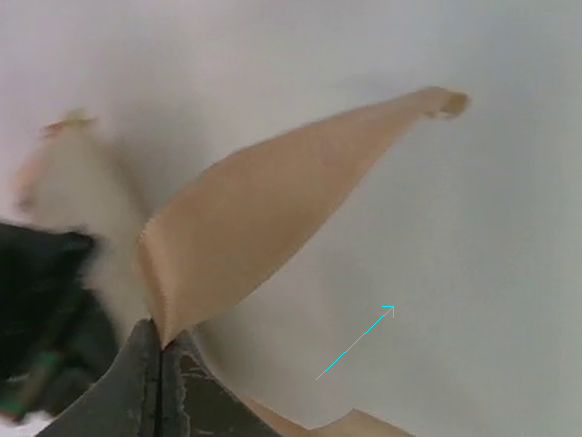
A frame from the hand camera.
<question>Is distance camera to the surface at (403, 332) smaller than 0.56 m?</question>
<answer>Yep.</answer>
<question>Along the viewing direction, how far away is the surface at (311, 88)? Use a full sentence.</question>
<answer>Measured from the camera, the surface at (311, 88) is 0.36 m away.</answer>
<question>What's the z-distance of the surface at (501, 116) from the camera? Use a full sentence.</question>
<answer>The surface at (501, 116) lies at roughly 0.29 m from the camera.</answer>
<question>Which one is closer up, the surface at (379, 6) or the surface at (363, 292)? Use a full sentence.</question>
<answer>Of the surface at (379, 6) and the surface at (363, 292), the camera is closer to the surface at (379, 6).</answer>
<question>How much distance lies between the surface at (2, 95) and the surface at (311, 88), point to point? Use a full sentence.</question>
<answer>The real-world distance between the surface at (2, 95) and the surface at (311, 88) is approximately 0.40 m.</answer>
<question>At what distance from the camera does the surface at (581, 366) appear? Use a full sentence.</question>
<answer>The photo places the surface at (581, 366) at a depth of 0.29 m.</answer>
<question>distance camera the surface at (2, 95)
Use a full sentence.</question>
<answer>The photo places the surface at (2, 95) at a depth of 0.61 m.</answer>
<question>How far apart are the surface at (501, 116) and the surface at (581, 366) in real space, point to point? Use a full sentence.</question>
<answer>As the crow flies, the surface at (501, 116) to the surface at (581, 366) is 0.11 m.</answer>
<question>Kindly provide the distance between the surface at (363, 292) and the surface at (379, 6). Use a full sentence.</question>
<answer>The distance separating the surface at (363, 292) and the surface at (379, 6) is roughly 0.15 m.</answer>
